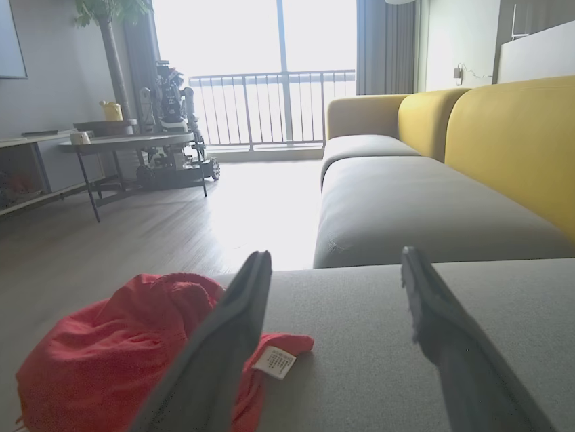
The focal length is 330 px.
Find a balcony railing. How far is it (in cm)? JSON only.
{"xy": [273, 100], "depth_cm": 396.9}
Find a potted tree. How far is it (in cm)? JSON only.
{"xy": [103, 12], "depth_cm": 272.9}
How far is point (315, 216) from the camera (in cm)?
201.0
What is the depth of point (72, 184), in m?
2.246
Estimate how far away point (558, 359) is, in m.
0.313
